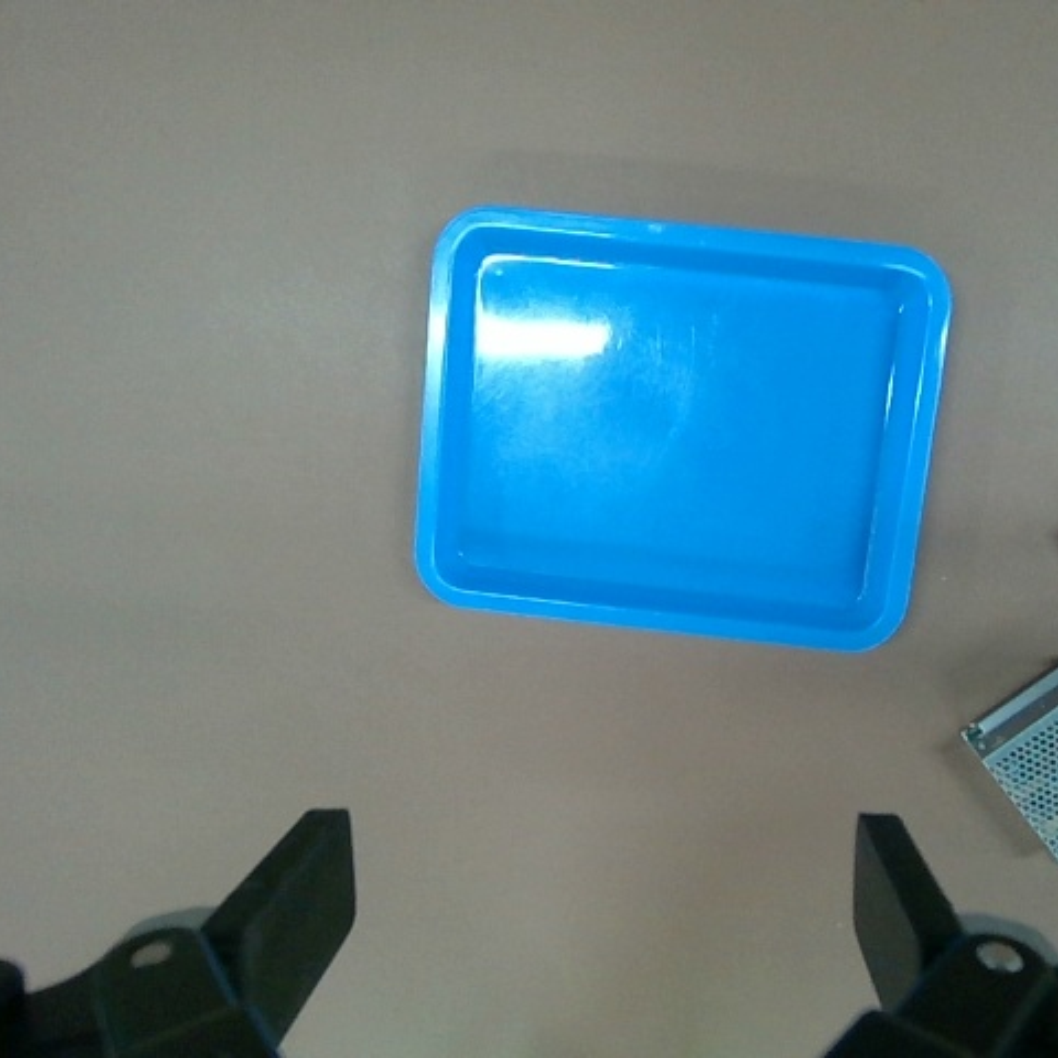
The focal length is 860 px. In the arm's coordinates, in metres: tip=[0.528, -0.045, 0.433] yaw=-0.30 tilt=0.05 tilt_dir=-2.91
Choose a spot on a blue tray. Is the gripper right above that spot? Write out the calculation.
Blue tray: pixel (677, 435)
Where the gripper would land: (667, 557)
Offset right in the image ≈ 0.008 m
Offset up in the image ≈ 0.085 m
Image right, in the arm's axes = (cos(yaw), sin(yaw)) = (cos(-0.30), sin(-0.30)) = (0.955, -0.296)
Image up, in the arm's axes = (-sin(yaw), cos(yaw)) = (0.296, 0.955)
Move = offset right × image right + offset up × image up = 0.008 × (0.955, -0.296) + 0.085 × (0.296, 0.955) = (0.033, 0.079) m
Goal = tip + move = (0.528, -0.045) + (0.033, 0.079) = (0.561, 0.034) m
Length of the move = √(0.033² + 0.079²) = 0.086 m
Lined up (within 0.02 m)? 0.086 ≥ 0.02, so no
